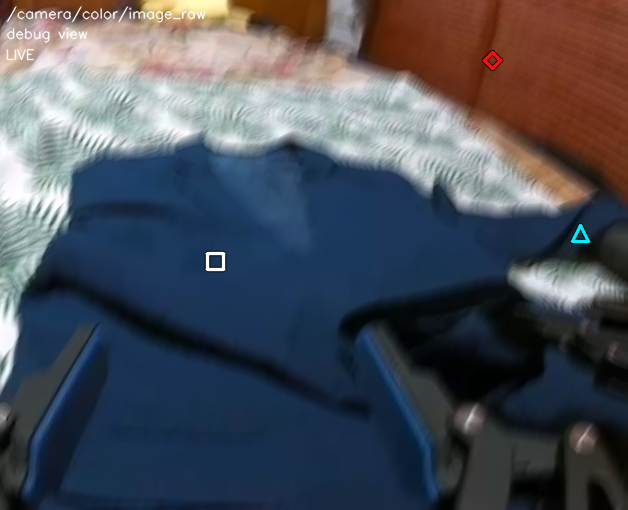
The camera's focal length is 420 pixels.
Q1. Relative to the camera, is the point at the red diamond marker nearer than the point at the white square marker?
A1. no

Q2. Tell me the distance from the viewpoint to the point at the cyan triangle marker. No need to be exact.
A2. 21 inches or so.

